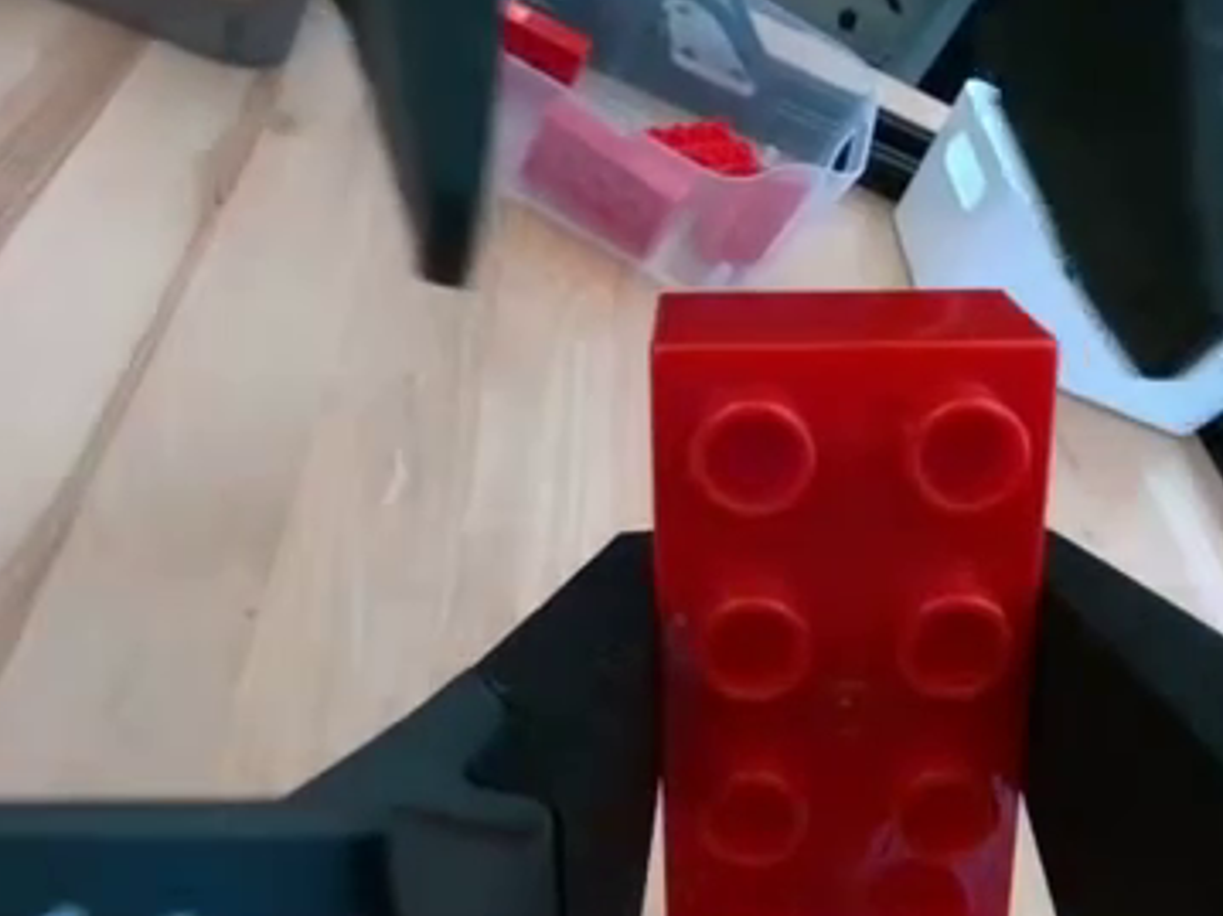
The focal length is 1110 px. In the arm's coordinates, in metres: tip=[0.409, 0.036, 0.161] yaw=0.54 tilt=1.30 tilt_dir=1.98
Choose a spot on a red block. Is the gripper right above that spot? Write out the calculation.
Red block: pixel (849, 403)
Where the gripper would land: (814, 578)
Offset right in the image ≈ -0.010 m (measured in the arm's xy plane; from this camera angle, the point appears right of the landing spot)
Offset up in the image ≈ -0.008 m (measured in the arm's xy plane; from this camera angle, the point appears above the landing spot)
Image right, in the arm's axes = (cos(yaw), sin(yaw)) = (cos(0.54), sin(0.54)) = (0.858, 0.514)
Image up, in the arm's axes = (-sin(yaw), cos(yaw)) = (-0.514, 0.858)
Move = offset right × image right + offset up × image up = -0.010 × (0.858, 0.514) + (-0.008) × (-0.514, 0.858) = (-0.004, -0.012) m
Target = tip + move = (0.409, 0.036) + (-0.004, -0.012) = (0.405, 0.024) m
Length of the move = √((-0.004)² + (-0.012)²) = 0.013 m
Lined up (within 0.02 m)? 0.013 < 0.02, so yes
